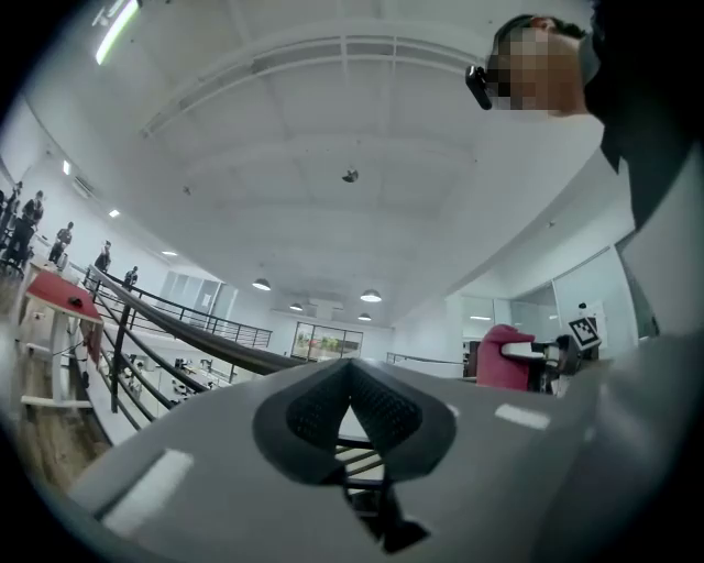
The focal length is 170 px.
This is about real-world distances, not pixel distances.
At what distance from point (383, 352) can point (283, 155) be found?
732.4 centimetres

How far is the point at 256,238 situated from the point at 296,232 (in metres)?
1.282

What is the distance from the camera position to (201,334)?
50.4 centimetres

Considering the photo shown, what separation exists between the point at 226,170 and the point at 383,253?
3856mm

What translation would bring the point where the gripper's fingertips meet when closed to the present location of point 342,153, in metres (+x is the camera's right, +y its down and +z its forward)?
(-0.106, -1.905, 1.953)

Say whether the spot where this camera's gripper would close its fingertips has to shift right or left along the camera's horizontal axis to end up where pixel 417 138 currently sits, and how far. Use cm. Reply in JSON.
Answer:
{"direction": "right", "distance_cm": 86.4}

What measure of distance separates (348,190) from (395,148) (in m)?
1.067

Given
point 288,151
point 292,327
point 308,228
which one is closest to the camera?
point 288,151

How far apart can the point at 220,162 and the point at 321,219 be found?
2265 millimetres

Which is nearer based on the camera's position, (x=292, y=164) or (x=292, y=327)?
(x=292, y=164)

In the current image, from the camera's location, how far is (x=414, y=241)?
3.589m

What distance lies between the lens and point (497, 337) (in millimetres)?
225

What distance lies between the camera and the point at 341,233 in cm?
373.2

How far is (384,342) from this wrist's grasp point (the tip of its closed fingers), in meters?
7.530

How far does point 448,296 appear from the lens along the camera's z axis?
2.758 meters

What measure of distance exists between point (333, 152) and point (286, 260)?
3.597 meters

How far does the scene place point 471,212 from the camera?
1.844m

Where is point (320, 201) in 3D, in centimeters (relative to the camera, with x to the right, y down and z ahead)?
(-55.2, -153.1, 299.9)

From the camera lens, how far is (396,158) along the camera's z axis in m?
2.011

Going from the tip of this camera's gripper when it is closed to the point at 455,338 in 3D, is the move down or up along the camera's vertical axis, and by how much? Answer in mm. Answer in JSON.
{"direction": "down", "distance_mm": 952}

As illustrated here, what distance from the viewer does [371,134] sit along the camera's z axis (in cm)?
175.1

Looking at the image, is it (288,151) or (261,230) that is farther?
(261,230)

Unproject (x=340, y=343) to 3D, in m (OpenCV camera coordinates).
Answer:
(-0.408, 2.813, 7.265)

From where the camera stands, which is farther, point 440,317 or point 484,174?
point 440,317

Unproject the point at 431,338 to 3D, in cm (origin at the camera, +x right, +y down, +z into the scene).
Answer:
(175.9, 121.5, 326.4)

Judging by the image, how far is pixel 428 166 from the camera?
2005 millimetres

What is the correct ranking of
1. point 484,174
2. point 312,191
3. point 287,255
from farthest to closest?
point 287,255
point 312,191
point 484,174
